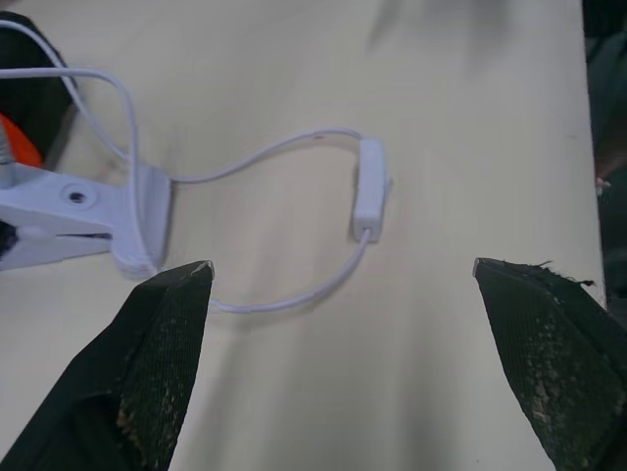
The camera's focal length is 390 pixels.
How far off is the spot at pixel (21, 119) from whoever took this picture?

24.5 centimeters

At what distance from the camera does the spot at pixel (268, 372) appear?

17.4 centimeters

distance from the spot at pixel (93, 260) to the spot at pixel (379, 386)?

17.2 centimeters

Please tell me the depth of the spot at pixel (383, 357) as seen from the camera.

17.2 centimeters

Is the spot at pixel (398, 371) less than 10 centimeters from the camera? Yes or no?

no

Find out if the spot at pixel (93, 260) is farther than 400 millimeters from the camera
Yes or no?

no

